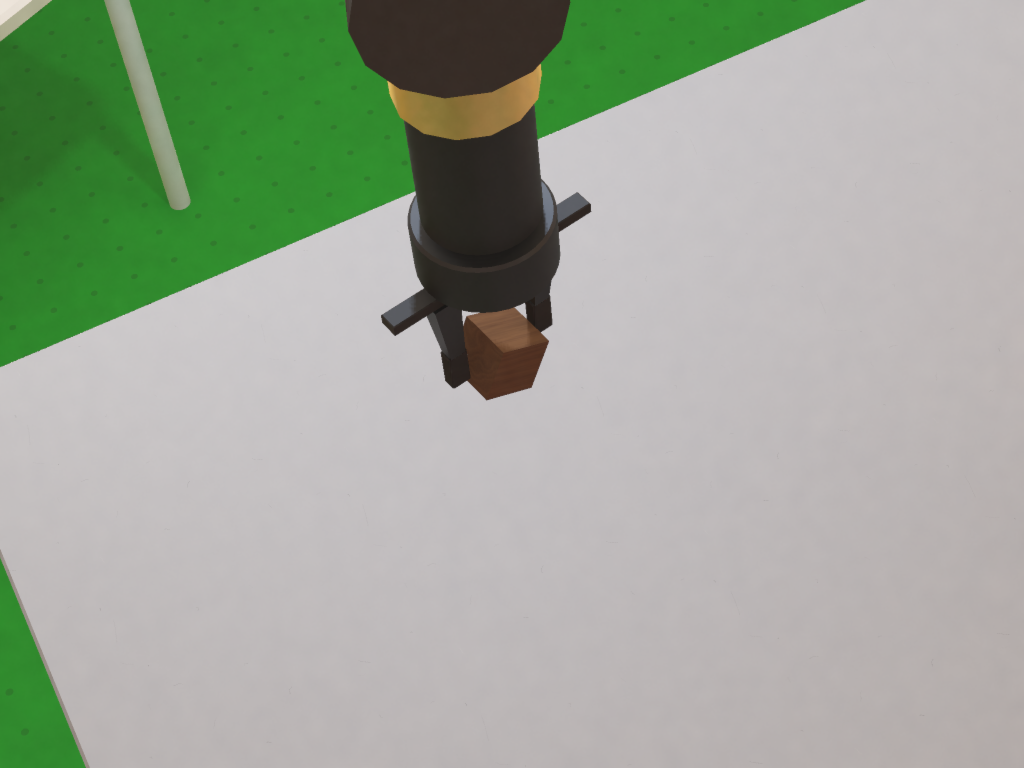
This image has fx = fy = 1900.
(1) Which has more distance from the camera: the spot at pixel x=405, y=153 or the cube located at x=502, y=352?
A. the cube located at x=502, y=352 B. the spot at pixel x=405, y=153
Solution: B
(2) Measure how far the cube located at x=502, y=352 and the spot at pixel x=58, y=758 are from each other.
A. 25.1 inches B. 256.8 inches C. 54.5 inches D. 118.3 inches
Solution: C
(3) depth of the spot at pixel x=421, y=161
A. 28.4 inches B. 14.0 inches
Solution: A
